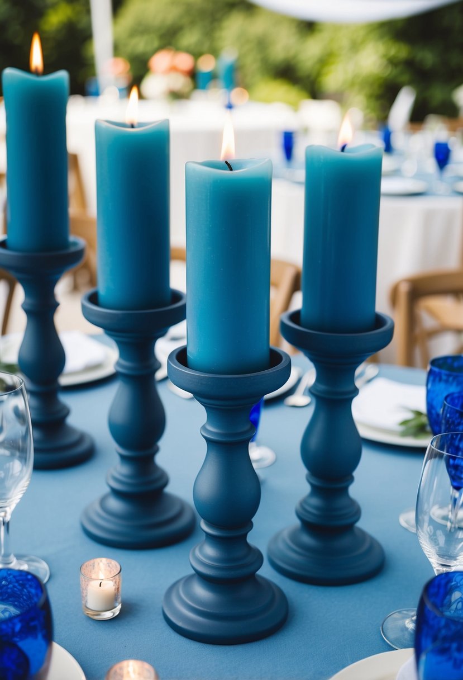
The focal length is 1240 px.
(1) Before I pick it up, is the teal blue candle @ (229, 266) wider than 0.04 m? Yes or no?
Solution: Yes.
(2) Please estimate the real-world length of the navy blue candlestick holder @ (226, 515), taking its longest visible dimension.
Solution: About 0.201 m.
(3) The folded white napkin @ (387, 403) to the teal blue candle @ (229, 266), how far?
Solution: About 0.455 m.
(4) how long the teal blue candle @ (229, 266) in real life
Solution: About 0.153 m.
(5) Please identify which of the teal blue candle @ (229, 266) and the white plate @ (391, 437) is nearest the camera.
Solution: The teal blue candle.
